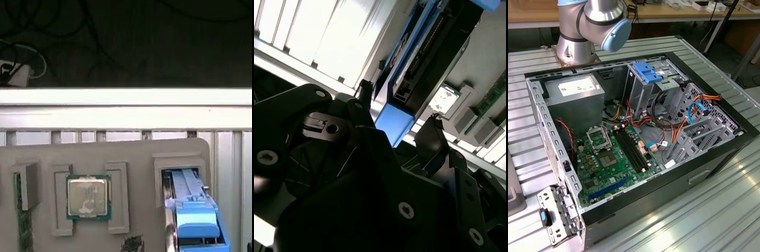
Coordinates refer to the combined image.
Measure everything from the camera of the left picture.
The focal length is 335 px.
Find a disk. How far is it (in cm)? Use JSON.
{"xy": [188, 193], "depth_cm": 17.3}
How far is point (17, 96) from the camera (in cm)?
28.7
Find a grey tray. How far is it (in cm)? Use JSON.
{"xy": [47, 159], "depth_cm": 28.1}
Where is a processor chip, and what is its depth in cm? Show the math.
Position in the image: (87, 196)
Edge pixels: (66, 197), (109, 197)
Apparent size = 109 - 66 = 43 px
True size ≈ 3.5 cm
Distance from the camera = focal length · true size / apparent size = 335 · 3.5 / 43 = 27.3 cm
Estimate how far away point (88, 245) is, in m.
0.28
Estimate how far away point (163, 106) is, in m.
0.29
